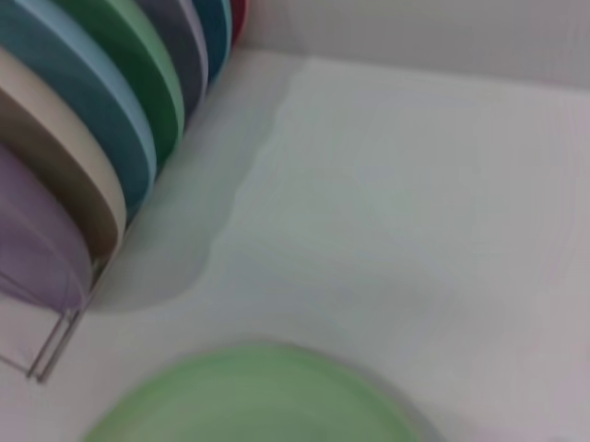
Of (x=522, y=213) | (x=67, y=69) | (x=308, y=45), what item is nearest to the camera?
(x=67, y=69)

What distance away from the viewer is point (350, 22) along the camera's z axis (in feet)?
1.316

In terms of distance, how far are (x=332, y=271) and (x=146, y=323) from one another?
11.6 cm

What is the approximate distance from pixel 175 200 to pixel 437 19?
0.703 feet

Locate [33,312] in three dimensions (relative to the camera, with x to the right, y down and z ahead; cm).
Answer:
(-17.0, 5.8, 35.9)

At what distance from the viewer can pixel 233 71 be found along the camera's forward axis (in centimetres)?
44.9

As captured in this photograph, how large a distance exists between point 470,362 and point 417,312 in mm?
37

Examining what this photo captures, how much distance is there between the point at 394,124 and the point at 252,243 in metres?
0.127

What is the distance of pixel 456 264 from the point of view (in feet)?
1.028

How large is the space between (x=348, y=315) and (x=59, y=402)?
0.171 metres

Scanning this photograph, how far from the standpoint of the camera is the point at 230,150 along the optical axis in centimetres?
40.2

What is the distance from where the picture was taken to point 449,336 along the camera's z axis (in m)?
0.291

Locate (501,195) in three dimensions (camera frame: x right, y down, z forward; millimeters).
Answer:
(119, -16, 332)

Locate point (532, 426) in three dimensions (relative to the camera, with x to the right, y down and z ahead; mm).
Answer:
(106, 94, 259)

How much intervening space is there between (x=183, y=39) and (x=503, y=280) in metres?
0.226

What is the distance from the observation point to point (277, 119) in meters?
0.409

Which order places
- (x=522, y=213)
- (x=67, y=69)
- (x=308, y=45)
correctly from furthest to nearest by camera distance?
(x=308, y=45) > (x=522, y=213) > (x=67, y=69)

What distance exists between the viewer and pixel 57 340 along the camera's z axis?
1.128 ft

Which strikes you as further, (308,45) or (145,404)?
(308,45)

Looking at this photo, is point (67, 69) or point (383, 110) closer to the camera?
point (67, 69)

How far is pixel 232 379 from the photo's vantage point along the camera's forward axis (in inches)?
11.75

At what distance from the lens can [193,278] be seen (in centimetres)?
34.7

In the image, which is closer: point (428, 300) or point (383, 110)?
point (428, 300)
